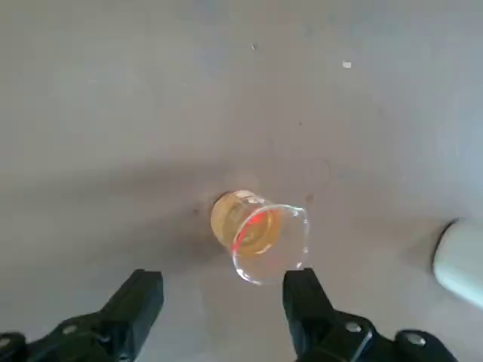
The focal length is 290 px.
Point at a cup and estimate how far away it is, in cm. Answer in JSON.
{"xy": [264, 234], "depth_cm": 32.4}
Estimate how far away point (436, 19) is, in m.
0.40
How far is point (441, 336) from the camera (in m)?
0.54
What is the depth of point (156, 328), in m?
0.34
